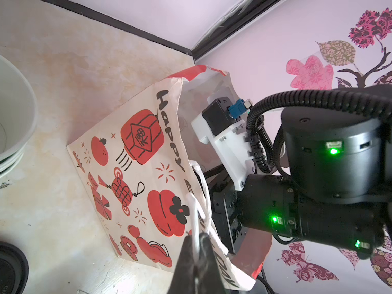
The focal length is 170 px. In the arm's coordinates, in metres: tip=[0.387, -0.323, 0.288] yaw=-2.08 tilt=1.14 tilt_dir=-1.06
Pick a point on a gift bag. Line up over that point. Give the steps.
Gift bag: at (137, 171)
Spot straight below the gripper: (55, 237)
Offset right in the picture: about 0.022 m
Offset up in the picture: about 0.066 m
Picture right, in the arm's axes = (cos(yaw), sin(yaw)) = (cos(-2.08), sin(-2.08)) = (-0.487, -0.873)
Picture up, in the arm's axes = (-sin(yaw), cos(yaw)) = (0.873, -0.487)
Move = offset right * picture right + offset up * picture up = 0.022 * (-0.487, -0.873) + 0.066 * (0.873, -0.487) = (0.047, -0.051) m
Goal = tip + move = (0.387, -0.323) + (0.047, -0.051) = (0.434, -0.374) m
Distance to move = sqrt(0.047^2 + (-0.051)^2) = 0.069 m
Already lined up (within 0.02 m)? 0.069 >= 0.02, so no
